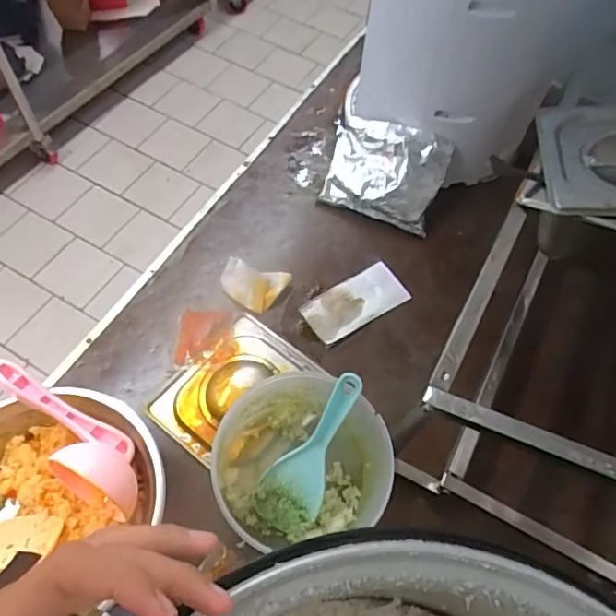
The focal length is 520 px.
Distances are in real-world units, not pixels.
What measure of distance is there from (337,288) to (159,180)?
47.61 inches

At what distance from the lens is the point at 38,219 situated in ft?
5.283

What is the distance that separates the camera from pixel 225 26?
2.002 metres

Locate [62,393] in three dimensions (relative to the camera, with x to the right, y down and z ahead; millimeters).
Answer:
(-258, 89, 545)

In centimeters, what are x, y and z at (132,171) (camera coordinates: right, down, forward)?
(-58.4, -45.2, 172.7)

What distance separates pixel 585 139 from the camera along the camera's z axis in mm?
537

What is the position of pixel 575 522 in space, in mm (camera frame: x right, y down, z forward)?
(306, 245, 593)

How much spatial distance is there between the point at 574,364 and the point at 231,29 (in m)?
1.894

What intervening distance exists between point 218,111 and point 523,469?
64.75 inches

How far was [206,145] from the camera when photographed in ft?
5.882

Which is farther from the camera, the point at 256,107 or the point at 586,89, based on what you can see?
the point at 256,107

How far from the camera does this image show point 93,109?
1.846m

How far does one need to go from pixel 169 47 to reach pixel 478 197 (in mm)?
1643

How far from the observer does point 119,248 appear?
1.586m

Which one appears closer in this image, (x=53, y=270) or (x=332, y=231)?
(x=332, y=231)

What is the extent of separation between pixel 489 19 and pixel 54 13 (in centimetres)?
179.4

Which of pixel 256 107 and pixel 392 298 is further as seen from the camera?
pixel 256 107

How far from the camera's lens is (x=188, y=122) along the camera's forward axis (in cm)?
184.6

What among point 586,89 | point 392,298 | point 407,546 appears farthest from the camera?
point 392,298

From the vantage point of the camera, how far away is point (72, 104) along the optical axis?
1.627m

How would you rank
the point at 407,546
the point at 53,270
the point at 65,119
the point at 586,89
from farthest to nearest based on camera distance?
1. the point at 65,119
2. the point at 53,270
3. the point at 586,89
4. the point at 407,546

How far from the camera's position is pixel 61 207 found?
64.17 inches
